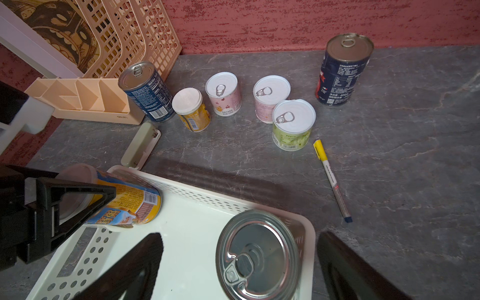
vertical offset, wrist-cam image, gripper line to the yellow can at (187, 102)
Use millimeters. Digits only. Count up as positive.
+8
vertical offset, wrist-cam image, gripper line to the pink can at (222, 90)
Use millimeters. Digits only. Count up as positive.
+26
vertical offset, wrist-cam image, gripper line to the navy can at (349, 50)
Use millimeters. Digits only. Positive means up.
+97
